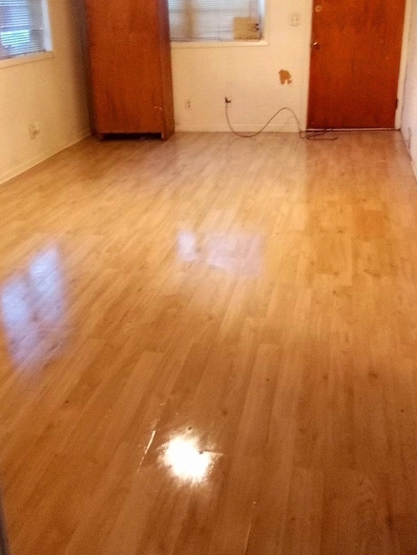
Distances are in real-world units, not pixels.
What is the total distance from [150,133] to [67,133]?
0.83 metres

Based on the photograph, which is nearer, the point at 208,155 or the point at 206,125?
the point at 208,155

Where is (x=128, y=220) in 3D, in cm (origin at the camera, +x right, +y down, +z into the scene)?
(-52, -37, 383)

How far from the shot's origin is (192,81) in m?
6.21

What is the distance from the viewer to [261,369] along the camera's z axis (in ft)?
7.55

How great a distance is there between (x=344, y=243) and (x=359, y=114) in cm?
315

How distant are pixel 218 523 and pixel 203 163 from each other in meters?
3.84

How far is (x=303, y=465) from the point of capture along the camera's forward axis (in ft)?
6.03

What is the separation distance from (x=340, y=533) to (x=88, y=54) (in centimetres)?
535

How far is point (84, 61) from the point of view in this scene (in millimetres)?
6092

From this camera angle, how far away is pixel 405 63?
5.83m

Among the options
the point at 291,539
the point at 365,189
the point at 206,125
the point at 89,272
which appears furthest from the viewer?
the point at 206,125

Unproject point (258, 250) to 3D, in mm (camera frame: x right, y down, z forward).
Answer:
(273, -153, 3343)

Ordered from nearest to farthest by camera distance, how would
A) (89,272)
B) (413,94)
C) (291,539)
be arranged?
(291,539), (89,272), (413,94)

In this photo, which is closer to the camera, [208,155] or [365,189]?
[365,189]

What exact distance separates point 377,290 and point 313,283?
295mm

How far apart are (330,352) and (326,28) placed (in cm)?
442

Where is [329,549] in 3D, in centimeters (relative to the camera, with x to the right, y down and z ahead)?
(30, 68, 157)

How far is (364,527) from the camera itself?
1.63 m

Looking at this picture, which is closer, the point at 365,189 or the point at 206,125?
the point at 365,189

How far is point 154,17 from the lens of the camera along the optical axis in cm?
544

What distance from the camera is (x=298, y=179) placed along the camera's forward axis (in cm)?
460

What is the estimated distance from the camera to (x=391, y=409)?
2.07 meters
